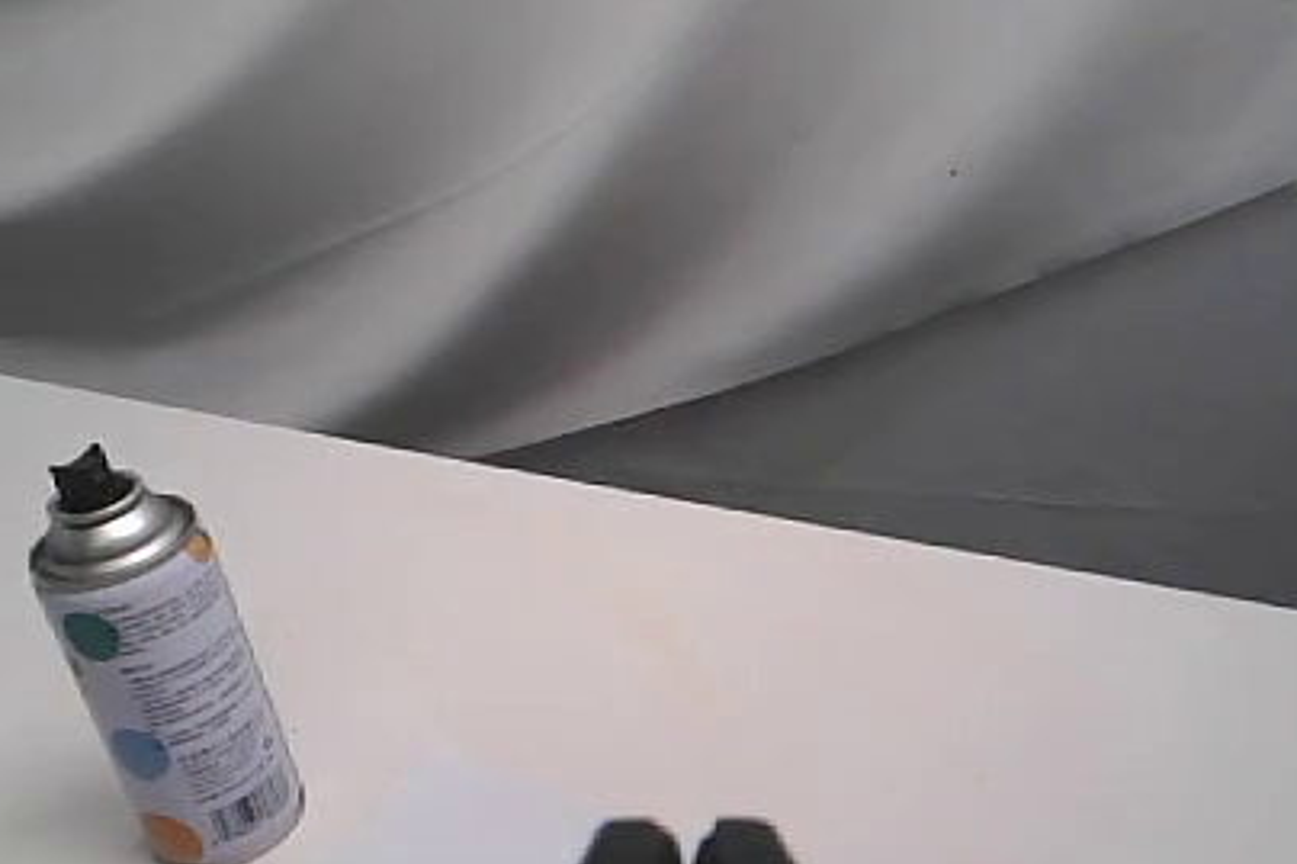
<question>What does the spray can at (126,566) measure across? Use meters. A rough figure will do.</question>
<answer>About 0.06 m</answer>
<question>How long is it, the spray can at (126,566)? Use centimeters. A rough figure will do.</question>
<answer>About 16 cm</answer>
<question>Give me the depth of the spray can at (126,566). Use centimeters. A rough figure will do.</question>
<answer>About 51 cm</answer>
